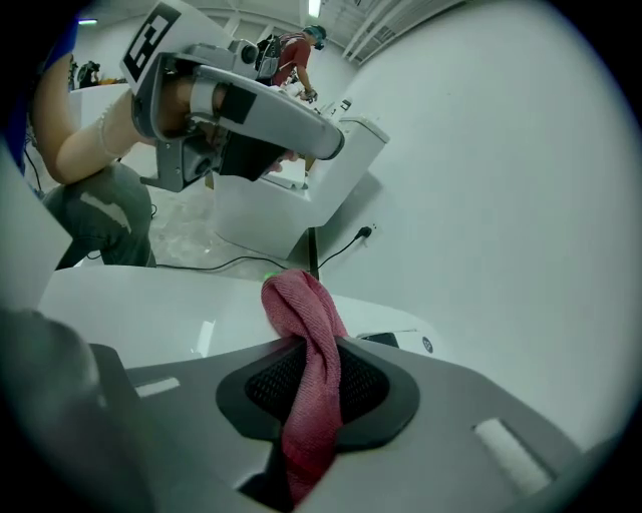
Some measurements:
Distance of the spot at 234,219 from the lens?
56.1 cm
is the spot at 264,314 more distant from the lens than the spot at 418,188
nope
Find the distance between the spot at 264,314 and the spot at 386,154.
71.2 cm
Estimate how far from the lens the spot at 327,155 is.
8.7 cm
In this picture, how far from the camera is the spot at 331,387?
7.7 cm
